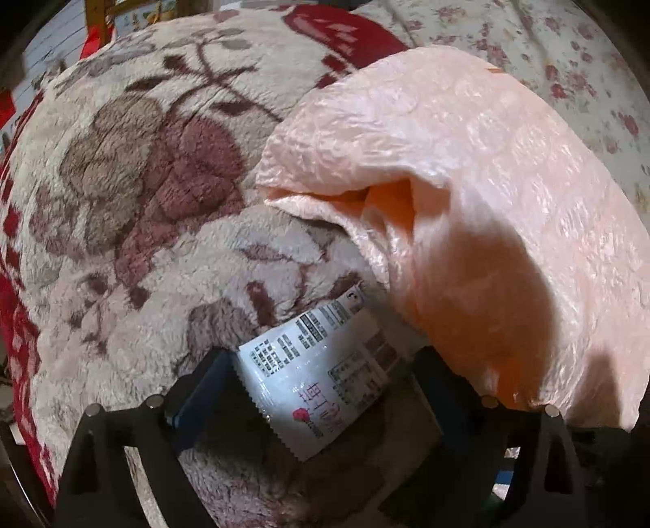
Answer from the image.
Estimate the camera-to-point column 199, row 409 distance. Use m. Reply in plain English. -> The depth is 0.073 m.
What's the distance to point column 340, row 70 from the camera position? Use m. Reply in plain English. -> 0.138 m from the camera.
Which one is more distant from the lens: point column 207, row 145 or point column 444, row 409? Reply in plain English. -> Point column 207, row 145 is the farther one.
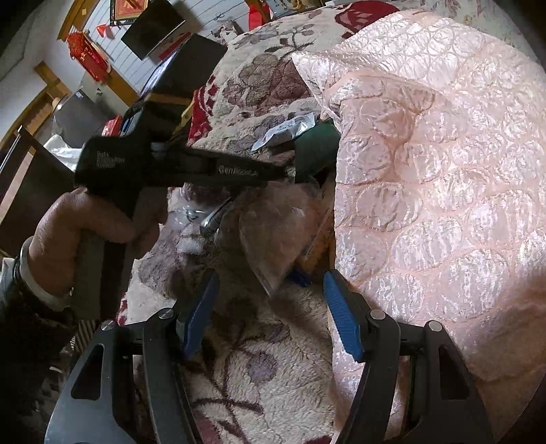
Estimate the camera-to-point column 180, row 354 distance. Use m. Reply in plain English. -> The depth is 0.061 m.
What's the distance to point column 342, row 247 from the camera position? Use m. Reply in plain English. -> 0.111 m from the camera.
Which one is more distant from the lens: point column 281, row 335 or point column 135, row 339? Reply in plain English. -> Point column 281, row 335 is the farther one.
